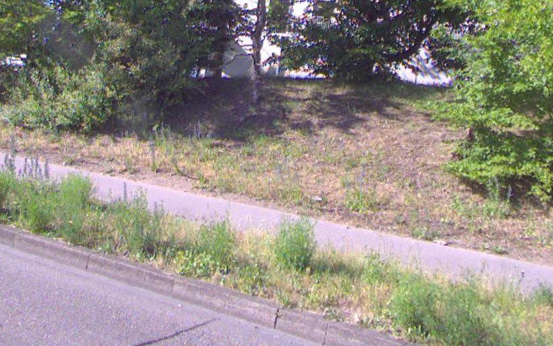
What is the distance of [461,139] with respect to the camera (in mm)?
12219

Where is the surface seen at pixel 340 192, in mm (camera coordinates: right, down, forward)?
(986, 287, 10645)

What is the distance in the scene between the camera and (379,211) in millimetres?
9968

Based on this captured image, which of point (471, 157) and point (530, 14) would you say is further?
point (471, 157)

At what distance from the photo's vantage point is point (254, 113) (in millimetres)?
13942

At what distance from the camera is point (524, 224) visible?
9583 mm

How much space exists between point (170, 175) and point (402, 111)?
16.7 feet

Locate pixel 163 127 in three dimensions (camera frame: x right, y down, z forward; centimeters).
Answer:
(-239, -94, 1369)

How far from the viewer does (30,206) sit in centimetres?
708

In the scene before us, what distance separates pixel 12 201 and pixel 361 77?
996 cm

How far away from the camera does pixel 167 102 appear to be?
1414cm

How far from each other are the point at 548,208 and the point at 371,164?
2.88 meters

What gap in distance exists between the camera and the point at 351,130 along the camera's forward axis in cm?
1298

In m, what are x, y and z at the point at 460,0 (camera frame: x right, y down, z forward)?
(3.23, -2.96, 11.85)

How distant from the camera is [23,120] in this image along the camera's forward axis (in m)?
14.1

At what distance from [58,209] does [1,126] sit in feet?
28.0

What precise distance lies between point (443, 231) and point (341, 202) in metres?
1.59

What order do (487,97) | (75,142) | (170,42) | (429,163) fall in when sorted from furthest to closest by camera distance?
(170,42) → (75,142) → (429,163) → (487,97)

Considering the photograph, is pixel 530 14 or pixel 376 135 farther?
pixel 376 135

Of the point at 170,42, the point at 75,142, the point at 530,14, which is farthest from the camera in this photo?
the point at 170,42

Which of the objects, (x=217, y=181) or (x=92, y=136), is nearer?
(x=217, y=181)

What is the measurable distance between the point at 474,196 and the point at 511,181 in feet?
2.28

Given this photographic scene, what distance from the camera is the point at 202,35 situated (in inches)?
640
